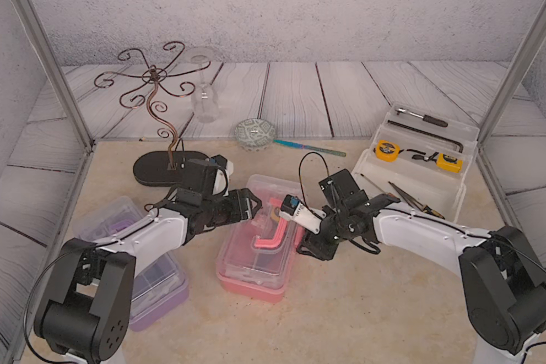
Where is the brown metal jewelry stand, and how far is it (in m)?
(169, 166), 1.144 m
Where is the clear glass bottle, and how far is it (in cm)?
(205, 102), 106.4 cm
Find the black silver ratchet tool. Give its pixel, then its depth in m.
(399, 110), 1.140 m
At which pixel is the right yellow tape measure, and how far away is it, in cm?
(456, 167), 103.5 cm
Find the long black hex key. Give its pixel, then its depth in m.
(460, 145), 1.060 m
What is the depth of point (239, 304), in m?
0.907
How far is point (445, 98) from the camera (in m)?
1.169
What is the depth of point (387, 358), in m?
0.839
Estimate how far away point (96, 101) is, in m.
1.163
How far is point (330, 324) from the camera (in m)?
0.884
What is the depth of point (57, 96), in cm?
110.8
